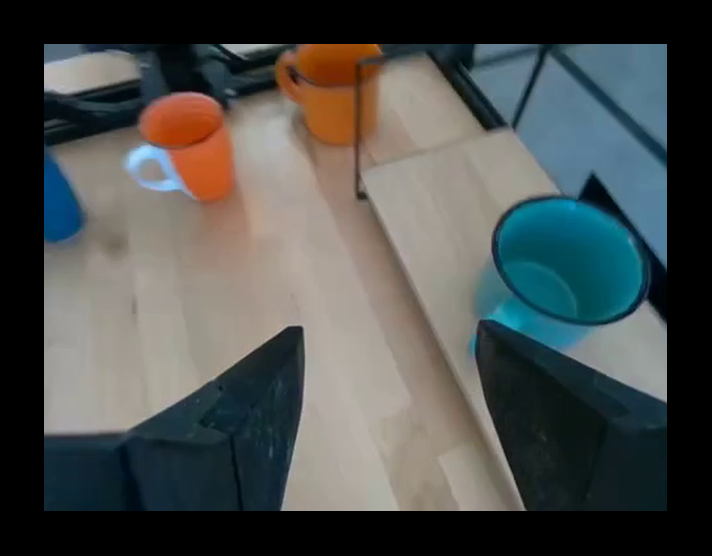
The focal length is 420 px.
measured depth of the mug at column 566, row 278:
37.7cm
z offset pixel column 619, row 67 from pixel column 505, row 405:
184.5cm
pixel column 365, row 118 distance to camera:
53.8cm
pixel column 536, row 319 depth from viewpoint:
30.0cm
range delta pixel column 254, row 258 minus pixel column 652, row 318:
8.1cm
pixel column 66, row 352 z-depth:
42.0cm
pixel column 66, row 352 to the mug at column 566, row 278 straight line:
49.0cm
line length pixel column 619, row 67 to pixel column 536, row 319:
219.4cm
